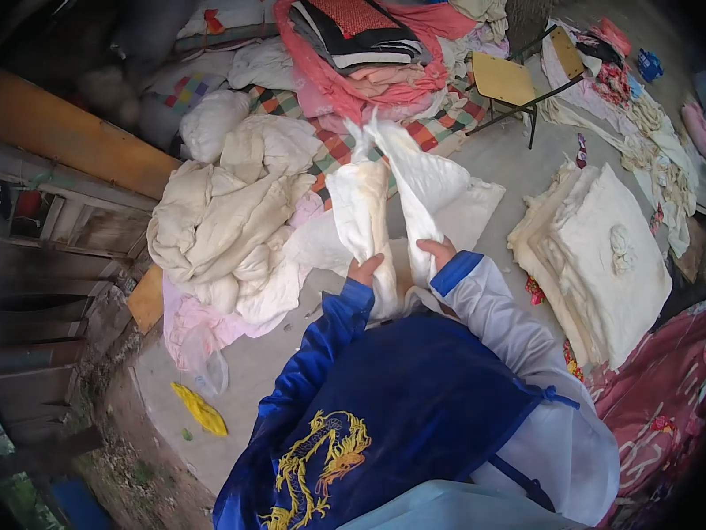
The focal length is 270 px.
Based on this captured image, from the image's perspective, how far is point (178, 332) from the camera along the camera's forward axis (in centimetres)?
158.8

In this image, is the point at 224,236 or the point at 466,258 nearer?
the point at 466,258

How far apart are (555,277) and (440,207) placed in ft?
2.844

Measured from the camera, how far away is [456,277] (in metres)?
0.483

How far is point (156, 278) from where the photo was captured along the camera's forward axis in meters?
1.664

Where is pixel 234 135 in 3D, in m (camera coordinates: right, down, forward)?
(-0.693, -0.769, 1.363)

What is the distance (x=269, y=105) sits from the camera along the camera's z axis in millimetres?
1531

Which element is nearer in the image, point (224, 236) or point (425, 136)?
point (224, 236)

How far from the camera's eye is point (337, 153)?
58.93 inches

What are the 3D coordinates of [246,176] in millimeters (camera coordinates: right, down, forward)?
(-593, -492, 1371)

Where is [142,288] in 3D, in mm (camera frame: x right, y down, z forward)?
(-1681, 217, 1691)

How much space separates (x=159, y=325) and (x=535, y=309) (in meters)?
2.617

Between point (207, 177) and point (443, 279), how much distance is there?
1327 mm

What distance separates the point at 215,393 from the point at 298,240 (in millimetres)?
1216

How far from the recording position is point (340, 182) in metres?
0.603

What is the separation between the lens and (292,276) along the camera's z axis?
58.80 inches

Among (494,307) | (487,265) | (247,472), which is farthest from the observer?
(487,265)

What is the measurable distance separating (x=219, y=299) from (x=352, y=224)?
1.188 m

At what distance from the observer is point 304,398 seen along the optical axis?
0.408 m

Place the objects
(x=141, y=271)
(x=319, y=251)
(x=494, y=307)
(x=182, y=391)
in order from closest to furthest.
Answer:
1. (x=494, y=307)
2. (x=319, y=251)
3. (x=182, y=391)
4. (x=141, y=271)

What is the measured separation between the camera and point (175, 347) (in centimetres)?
160.0

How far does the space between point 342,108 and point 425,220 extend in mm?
1130

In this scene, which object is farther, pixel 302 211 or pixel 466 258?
pixel 302 211
